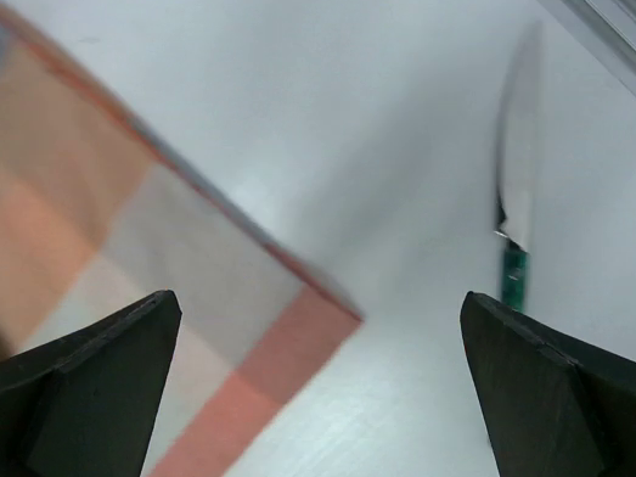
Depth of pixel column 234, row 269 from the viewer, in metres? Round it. 0.27 metres
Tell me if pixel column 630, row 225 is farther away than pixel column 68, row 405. yes
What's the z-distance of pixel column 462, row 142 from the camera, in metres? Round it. 0.26 metres
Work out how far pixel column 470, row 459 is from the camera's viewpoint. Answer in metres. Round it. 0.28 metres
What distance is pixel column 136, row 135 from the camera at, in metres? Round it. 0.27 metres
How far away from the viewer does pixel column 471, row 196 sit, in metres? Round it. 0.26 metres
